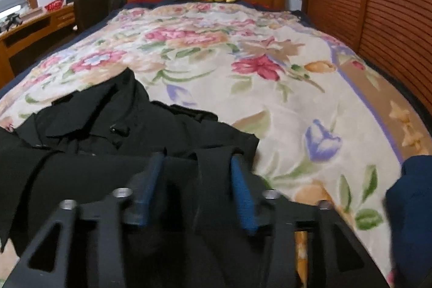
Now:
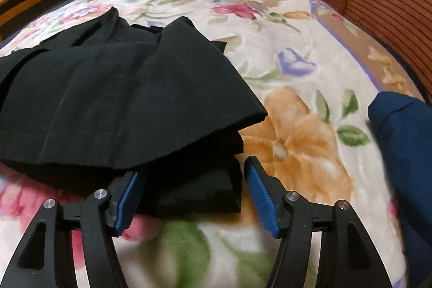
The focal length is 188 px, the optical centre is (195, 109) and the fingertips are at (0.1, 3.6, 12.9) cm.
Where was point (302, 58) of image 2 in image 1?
[328, 132]
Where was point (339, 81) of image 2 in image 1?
[362, 157]
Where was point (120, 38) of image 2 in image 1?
[140, 117]
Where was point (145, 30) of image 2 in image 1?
[167, 113]
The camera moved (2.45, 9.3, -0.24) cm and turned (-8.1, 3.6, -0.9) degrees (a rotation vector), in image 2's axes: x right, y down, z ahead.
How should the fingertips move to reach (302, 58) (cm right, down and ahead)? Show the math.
In image 1: (328, 132)
Lens distortion: too large to triangulate
Depth: about 27.4 cm
Right of the camera: about 18.2 cm
Down from the camera: about -8.7 cm
Offset = (right, down, depth) - fingertips = (18.2, -8.7, 27.4) - (0.1, 3.6, 12.9) = (18.1, -12.3, 14.5) cm
Is that point where the fingertips would close? no
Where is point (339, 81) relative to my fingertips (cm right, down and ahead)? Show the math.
In image 1: (362, 157)
Lens distortion: too large to triangulate
Depth: about 22.7 cm
Right of the camera: about 22.4 cm
Down from the camera: about -4.4 cm
Offset = (right, down, depth) - fingertips = (22.4, -4.4, 22.7) - (0.1, 3.6, 12.9) = (22.3, -8.0, 9.8) cm
Is that point where the fingertips would close? no
